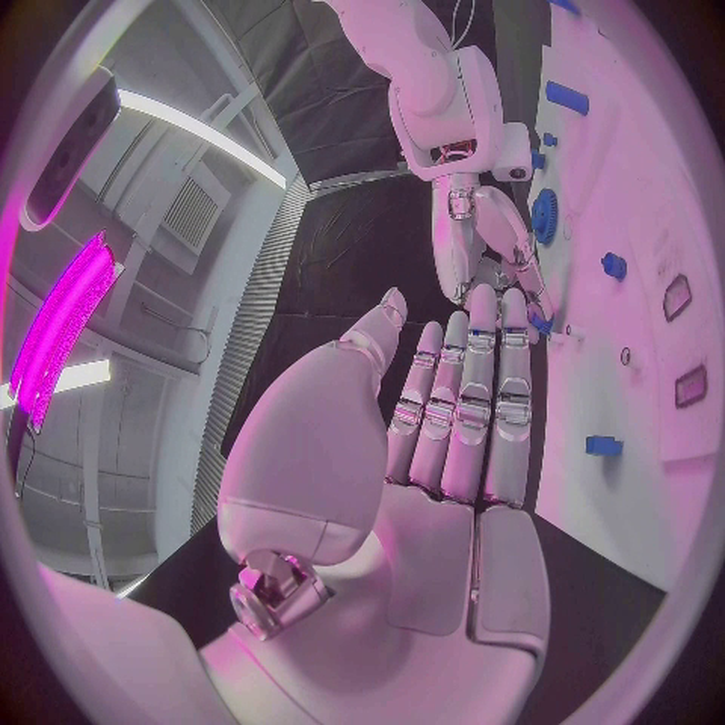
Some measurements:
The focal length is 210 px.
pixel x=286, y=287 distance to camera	1.13 m
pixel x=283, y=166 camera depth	1.57 m
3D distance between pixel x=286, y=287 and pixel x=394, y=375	0.80 m
